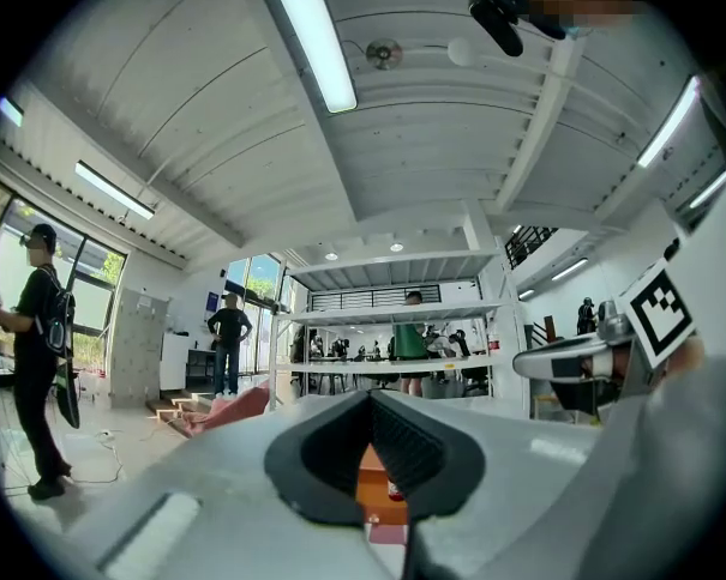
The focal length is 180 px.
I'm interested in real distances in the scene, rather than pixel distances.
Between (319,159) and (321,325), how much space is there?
1.65m

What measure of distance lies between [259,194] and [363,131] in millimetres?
1311

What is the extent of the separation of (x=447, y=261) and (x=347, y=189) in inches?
47.77

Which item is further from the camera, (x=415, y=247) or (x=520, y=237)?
(x=415, y=247)

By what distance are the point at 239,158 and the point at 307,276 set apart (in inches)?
52.68

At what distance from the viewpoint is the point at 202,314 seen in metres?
3.14

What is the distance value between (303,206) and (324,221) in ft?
1.06

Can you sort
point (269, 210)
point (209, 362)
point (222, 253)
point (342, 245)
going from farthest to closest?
point (342, 245)
point (209, 362)
point (222, 253)
point (269, 210)

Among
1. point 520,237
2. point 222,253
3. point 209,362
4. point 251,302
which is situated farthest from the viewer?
point 251,302

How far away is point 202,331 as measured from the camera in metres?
3.07

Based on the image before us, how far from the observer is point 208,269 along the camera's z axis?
2781 millimetres

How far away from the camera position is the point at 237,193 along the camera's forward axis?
1698mm

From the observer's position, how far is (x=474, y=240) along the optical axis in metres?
1.75

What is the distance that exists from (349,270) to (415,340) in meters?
1.08

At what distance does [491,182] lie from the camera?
1.61 meters

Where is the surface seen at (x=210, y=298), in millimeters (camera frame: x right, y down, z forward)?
(-3464, 170, 3400)

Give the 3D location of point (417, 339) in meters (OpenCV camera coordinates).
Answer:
(0.602, 0.553, 1.922)

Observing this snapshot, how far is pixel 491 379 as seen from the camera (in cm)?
139.0

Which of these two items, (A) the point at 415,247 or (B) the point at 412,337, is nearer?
(B) the point at 412,337

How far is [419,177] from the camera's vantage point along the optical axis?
1.68m

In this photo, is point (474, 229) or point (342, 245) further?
point (342, 245)

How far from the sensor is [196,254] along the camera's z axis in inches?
107.15

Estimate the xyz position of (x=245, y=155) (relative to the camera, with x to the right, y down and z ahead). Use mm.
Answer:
(-1080, -1264, 1290)
